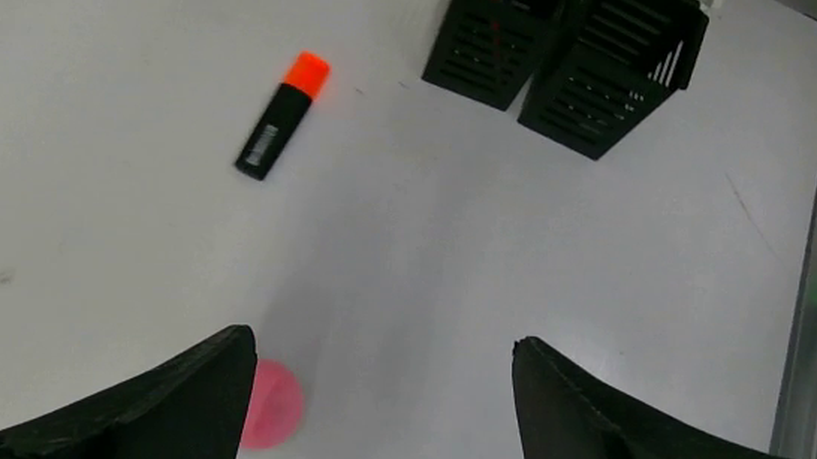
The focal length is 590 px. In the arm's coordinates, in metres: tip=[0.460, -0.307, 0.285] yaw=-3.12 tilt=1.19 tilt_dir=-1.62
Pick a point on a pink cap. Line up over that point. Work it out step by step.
Pink cap: at (276, 408)
Where the gripper would land: (332, 416)
Error right in the picture ≈ -0.031 m
Error up in the picture ≈ -0.006 m
Picture right, in the arm's axes = (cos(yaw), sin(yaw)) = (cos(-3.12), sin(-3.12)) = (-1.000, -0.022)
Picture up, in the arm's axes = (-sin(yaw), cos(yaw)) = (0.022, -1.000)
Move = error right × picture right + error up × picture up = -0.031 × (-1.000, -0.022) + (-0.006) × (0.022, -1.000) = (0.031, 0.007) m
Target = tip + move = (0.460, -0.307) + (0.031, 0.007) = (0.491, -0.300) m
Length of the move = √(0.031² + 0.007²) = 0.032 m
Lined up to begin with (within 0.02 m)? 0.032 ≥ 0.02, so no
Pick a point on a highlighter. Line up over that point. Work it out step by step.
Highlighter: at (300, 88)
Where the gripper would land: (332, 416)
Error right in the picture ≈ -0.035 m
Error up in the picture ≈ 0.231 m
Picture right, in the arm's axes = (cos(yaw), sin(yaw)) = (cos(-3.12), sin(-3.12)) = (-1.000, -0.022)
Picture up, in the arm's axes = (-sin(yaw), cos(yaw)) = (0.022, -1.000)
Move = error right × picture right + error up × picture up = -0.035 × (-1.000, -0.022) + 0.231 × (0.022, -1.000) = (0.040, -0.230) m
Target = tip + move = (0.460, -0.307) + (0.040, -0.230) = (0.500, -0.537) m
Length of the move = √(0.040² + (-0.230)²) = 0.233 m
Lined up to begin with (within 0.02 m)? 0.233 ≥ 0.02, so no
